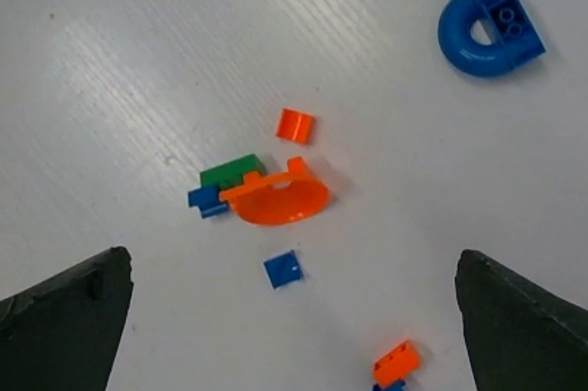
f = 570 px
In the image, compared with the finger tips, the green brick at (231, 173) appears higher.
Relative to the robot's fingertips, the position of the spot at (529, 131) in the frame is higher.
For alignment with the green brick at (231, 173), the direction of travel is left.
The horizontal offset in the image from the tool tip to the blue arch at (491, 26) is 9 cm right.
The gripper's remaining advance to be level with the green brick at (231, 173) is 11 cm.
